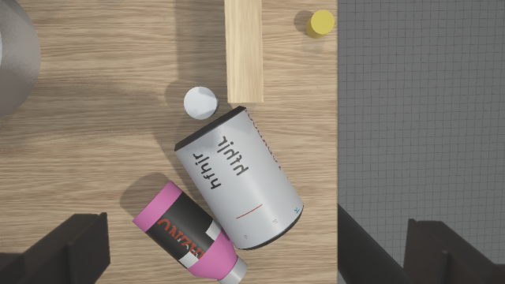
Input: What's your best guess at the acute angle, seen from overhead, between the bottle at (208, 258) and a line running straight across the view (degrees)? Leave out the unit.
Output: 44
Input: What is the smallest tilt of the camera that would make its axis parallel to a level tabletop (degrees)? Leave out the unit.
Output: 83
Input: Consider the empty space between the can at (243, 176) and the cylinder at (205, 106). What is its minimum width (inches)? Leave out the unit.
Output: 0.2
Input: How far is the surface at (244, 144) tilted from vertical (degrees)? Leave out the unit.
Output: 57
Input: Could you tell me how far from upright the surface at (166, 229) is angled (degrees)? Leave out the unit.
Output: 87
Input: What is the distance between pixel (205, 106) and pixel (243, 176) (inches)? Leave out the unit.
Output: 2.8
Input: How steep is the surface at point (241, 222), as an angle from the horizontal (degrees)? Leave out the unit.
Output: 24
